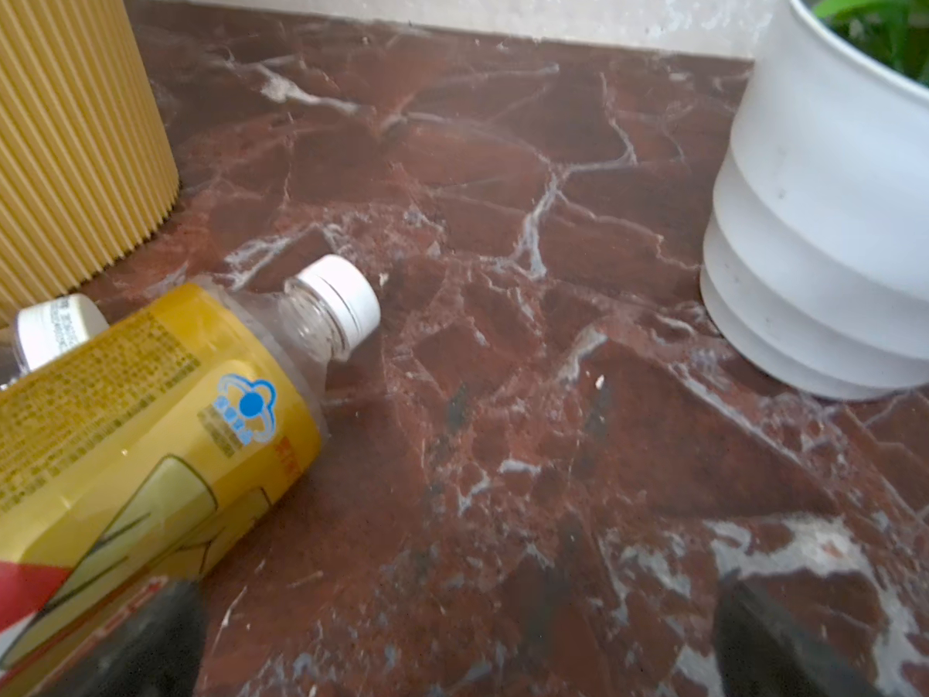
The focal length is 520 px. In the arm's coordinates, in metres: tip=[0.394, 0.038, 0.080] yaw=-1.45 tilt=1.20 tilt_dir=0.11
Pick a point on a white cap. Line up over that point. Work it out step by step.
White cap: pixel (328, 275)
Where the gripper would land: (437, 679)
Error right in the image: about -0.038 m
Error up in the image: about 0.098 m
Image right, in the arm's axes = (cos(yaw), sin(yaw)) = (cos(-1.45), sin(-1.45)) = (0.121, -0.993)
Image up, in the arm's axes = (-sin(yaw), cos(yaw)) = (0.993, 0.121)
Move = error right * image right + error up * image up = -0.038 * (0.121, -0.993) + 0.098 * (0.993, 0.121) = (0.093, 0.050) m
Target = tip + move = (0.394, 0.038) + (0.093, 0.050) = (0.487, 0.088) m
Length of the move = sqrt(0.093^2 + 0.050^2) = 0.106 m
Already lined up (within 0.02 m)? 0.106 >= 0.02, so no
